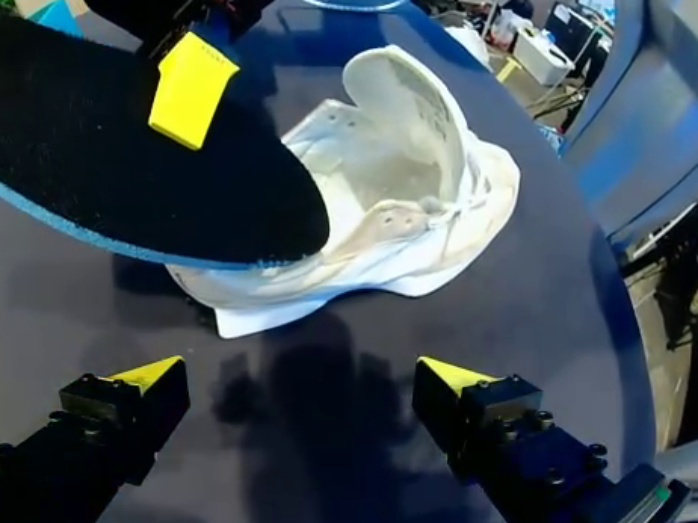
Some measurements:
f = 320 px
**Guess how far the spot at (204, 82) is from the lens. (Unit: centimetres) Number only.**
9

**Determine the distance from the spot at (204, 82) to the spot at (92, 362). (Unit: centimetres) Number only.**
25

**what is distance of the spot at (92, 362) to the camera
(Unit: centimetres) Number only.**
20

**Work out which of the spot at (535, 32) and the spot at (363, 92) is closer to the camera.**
spot at (363, 92)

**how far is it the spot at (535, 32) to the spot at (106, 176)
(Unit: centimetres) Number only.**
258

